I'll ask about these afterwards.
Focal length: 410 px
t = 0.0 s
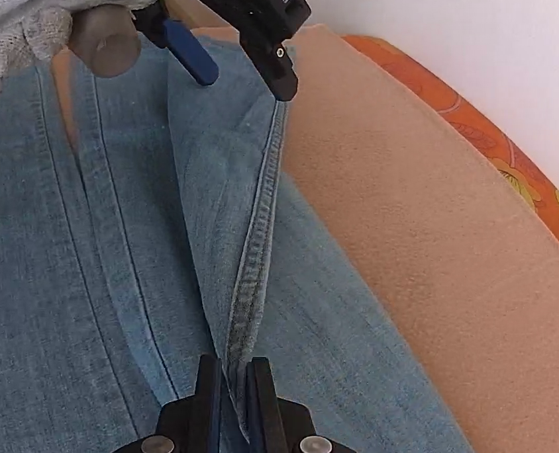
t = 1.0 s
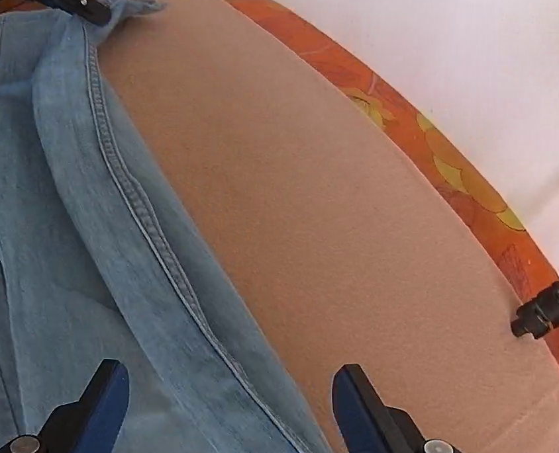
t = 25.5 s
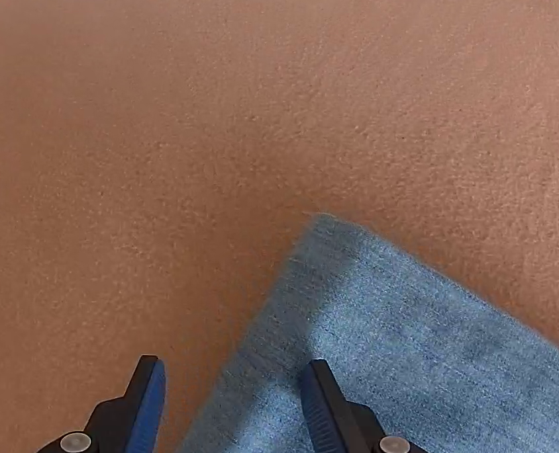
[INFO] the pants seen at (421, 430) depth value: 12.7 cm
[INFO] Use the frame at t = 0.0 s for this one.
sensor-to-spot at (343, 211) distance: 23.7 cm
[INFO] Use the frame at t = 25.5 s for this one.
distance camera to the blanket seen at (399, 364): 13.7 cm
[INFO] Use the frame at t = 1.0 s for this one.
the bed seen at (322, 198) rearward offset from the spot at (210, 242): 4.4 cm
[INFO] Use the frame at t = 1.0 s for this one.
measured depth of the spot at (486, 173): 36.3 cm
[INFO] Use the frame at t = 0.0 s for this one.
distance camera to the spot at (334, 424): 14.0 cm
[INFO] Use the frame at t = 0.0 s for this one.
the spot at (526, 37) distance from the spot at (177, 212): 38.6 cm
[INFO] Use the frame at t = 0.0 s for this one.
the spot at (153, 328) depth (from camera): 14.6 cm
